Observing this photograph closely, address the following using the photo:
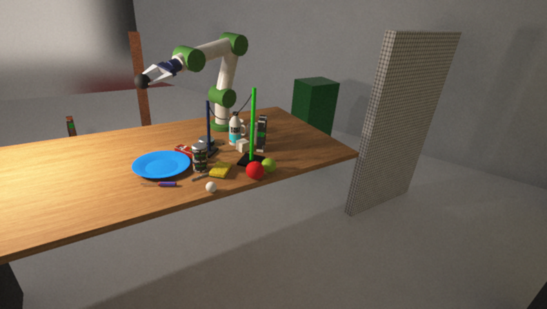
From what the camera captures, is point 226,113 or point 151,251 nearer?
point 226,113

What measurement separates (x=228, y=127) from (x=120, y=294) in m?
1.203

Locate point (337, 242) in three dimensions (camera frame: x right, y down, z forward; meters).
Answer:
(0.494, 0.685, 2.332)

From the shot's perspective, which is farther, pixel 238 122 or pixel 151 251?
pixel 151 251

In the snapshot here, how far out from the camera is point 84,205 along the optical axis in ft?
3.544

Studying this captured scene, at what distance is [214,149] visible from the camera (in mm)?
1498

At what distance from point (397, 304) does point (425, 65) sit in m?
1.686

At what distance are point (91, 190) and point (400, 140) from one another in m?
2.242

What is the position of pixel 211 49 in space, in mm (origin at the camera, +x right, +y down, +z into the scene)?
(-310, -526, 1495)

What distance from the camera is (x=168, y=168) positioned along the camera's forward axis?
1.330 meters

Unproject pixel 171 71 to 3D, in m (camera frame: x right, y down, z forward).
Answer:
(-0.459, -0.378, 1.356)

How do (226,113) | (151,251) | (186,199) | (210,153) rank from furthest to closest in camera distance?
(151,251) > (226,113) > (210,153) > (186,199)

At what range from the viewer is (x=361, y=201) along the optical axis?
2592 mm

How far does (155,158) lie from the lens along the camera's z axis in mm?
1396

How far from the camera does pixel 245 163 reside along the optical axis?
139.6 cm

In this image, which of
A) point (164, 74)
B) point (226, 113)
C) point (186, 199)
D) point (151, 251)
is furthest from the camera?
point (151, 251)

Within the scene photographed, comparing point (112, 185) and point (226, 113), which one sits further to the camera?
point (226, 113)

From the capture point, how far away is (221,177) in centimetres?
129.4

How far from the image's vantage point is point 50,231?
95.9cm

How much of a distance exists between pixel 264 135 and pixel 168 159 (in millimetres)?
467

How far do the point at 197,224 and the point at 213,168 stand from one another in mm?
1240

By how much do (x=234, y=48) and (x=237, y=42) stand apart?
3.8 centimetres

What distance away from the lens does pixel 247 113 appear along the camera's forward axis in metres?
2.019
